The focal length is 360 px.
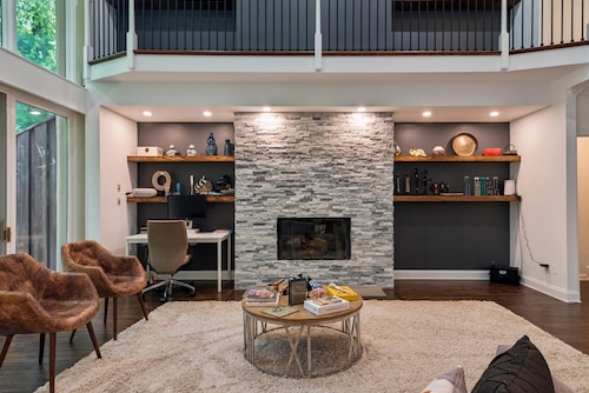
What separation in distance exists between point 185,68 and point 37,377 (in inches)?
129

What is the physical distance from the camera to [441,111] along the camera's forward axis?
4.76 m

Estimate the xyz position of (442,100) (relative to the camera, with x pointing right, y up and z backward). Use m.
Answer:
(1.86, 1.21, -4.50)

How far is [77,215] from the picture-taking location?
4.65 metres

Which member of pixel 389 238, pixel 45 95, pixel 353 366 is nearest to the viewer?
pixel 353 366

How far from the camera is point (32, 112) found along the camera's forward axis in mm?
4043

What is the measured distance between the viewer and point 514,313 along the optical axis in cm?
365

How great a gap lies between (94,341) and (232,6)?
4679 millimetres

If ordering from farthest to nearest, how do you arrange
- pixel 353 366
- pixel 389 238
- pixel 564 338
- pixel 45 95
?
pixel 389 238, pixel 45 95, pixel 564 338, pixel 353 366

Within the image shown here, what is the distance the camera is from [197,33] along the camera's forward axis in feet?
17.9

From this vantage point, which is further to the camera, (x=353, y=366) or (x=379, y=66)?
(x=379, y=66)

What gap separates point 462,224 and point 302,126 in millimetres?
2851

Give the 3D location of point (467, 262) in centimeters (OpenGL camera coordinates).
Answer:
(263, -101, -537)

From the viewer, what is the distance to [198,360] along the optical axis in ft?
8.75

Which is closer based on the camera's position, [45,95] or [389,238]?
[45,95]

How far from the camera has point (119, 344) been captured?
3025 millimetres

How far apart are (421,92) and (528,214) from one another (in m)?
2.31

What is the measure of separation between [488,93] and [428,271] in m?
2.63

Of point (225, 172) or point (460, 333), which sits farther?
point (225, 172)

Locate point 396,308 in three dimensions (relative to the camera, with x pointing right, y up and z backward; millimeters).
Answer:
(1097, -1209, -3817)

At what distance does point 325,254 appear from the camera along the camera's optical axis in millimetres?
5048

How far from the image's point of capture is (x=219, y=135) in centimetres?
556

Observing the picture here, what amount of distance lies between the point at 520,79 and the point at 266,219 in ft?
12.0
